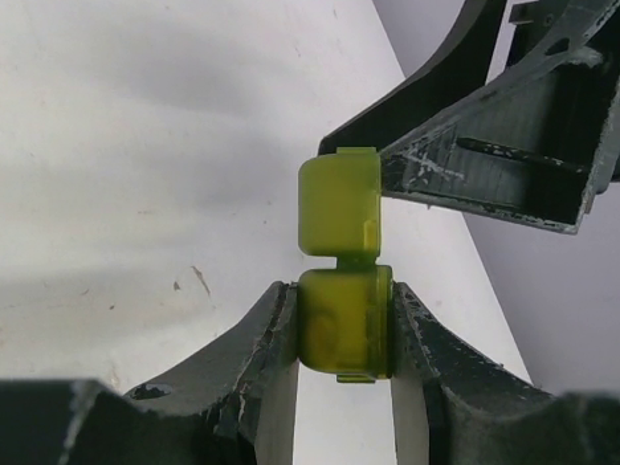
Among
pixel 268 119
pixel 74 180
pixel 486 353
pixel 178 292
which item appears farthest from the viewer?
pixel 486 353

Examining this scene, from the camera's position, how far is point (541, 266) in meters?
0.661

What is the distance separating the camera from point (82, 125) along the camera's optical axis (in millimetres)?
234

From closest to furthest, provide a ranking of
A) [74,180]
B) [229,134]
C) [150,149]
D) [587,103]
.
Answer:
1. [587,103]
2. [74,180]
3. [150,149]
4. [229,134]

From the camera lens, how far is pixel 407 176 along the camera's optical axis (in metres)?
0.173

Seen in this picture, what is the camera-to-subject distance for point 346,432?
0.297m

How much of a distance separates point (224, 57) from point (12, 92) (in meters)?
0.162

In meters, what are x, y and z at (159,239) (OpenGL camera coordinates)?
(-0.069, -0.003, -0.244)

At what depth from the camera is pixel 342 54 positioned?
0.533 m

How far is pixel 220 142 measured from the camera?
1.014 ft

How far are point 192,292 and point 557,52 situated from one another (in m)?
0.182

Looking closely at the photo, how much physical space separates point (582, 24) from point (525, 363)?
604mm

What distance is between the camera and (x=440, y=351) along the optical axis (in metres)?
0.090

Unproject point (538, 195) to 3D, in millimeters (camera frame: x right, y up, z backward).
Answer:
(84, 14, -186)

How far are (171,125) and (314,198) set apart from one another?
0.575 ft

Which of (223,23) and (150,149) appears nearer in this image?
(150,149)

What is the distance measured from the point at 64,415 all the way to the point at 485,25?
247 mm

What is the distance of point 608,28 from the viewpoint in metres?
0.172

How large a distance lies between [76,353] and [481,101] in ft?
0.552

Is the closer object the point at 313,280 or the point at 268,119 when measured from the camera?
the point at 313,280

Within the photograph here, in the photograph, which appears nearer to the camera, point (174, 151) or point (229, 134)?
point (174, 151)

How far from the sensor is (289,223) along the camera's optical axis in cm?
33.4

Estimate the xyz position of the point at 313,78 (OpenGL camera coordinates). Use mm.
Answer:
(3, 134, -452)
